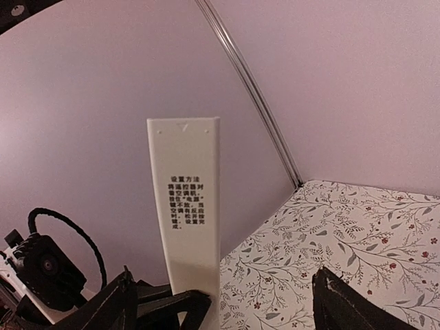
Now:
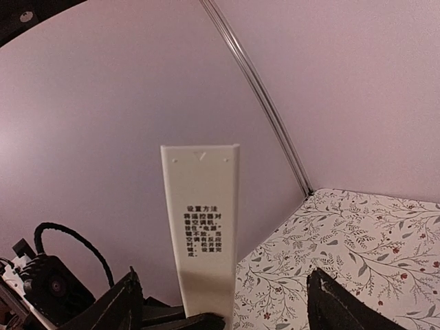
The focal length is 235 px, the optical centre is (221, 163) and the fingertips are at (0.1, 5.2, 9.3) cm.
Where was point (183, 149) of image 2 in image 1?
[168, 121]
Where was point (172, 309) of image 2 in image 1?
[160, 287]
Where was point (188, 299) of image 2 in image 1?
[174, 276]
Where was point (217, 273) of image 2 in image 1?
[200, 246]
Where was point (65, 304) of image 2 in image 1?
[57, 282]
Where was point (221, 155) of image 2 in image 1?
[202, 126]
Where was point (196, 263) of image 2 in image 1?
[180, 236]
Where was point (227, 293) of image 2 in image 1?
[212, 270]
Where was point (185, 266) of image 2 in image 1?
[170, 239]
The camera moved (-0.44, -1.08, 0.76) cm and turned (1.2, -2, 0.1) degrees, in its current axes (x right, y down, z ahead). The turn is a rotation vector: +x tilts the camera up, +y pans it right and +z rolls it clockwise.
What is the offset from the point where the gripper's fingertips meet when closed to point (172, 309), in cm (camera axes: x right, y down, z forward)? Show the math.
In image 1: (160, 287)
Lens distortion: too large to triangulate
Depth ≈ 12.7 cm
Right of the camera ≈ -3.1 cm
Down from the camera ≈ 9.2 cm
From the fingertips = (right, down, depth) - fingertips = (-3.1, 9.2, 12.7) - (0.1, 5.2, 9.3) = (-3.2, 4.0, 3.4) cm
Between the fingers? no
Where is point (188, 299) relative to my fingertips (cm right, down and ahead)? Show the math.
In image 1: (174, 276)
Lens distortion: too large to triangulate
Depth ≈ 11.1 cm
Right of the camera ≈ -1.8 cm
Down from the camera ≈ 7.3 cm
From the fingertips = (right, down, depth) - fingertips = (-1.8, 7.3, 11.1) - (0.1, 5.2, 9.3) = (-1.9, 2.1, 1.8) cm
Between the fingers? no
